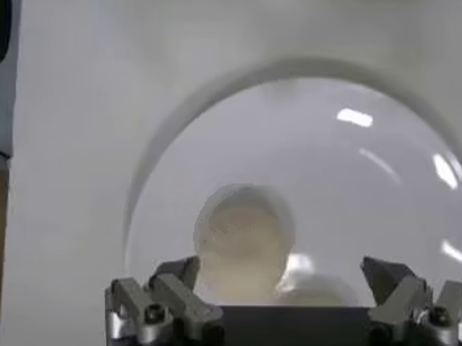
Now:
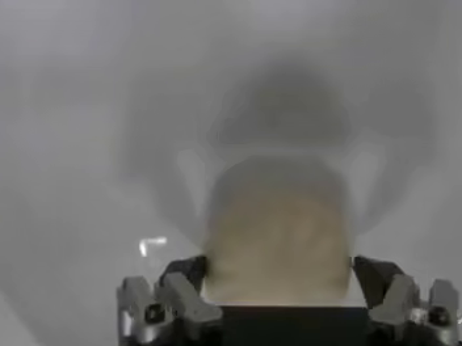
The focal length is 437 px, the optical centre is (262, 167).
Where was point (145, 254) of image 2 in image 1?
hidden
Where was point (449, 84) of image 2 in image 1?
[422, 234]
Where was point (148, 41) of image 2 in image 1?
[238, 201]
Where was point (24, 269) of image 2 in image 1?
hidden
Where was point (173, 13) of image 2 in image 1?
[254, 185]
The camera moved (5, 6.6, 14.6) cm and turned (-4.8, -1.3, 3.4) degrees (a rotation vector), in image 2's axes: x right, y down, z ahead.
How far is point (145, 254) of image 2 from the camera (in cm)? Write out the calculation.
Match in image 1: hidden, so can't triangulate
Estimated depth ≈ 24.6 cm
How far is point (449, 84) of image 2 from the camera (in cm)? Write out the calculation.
Match in image 1: (422, 234)
Lens distortion: small
Without the rotation = (422, 234) rotated by (4.8, 1.3, -3.4) degrees = (435, 187)
Disparity in y = 187 − 84 = 103 px
Pixels from centre = 187 − 167 = 20 px
Depth = (focal length × move down − pixels from centre × move ahead) ÷ disparity = (437 × 6.6 − 20 × 14.6) ÷ 103 = (2884.2 − 292) ÷ 103 = 2592.2 ÷ 103 = 25.2 cm
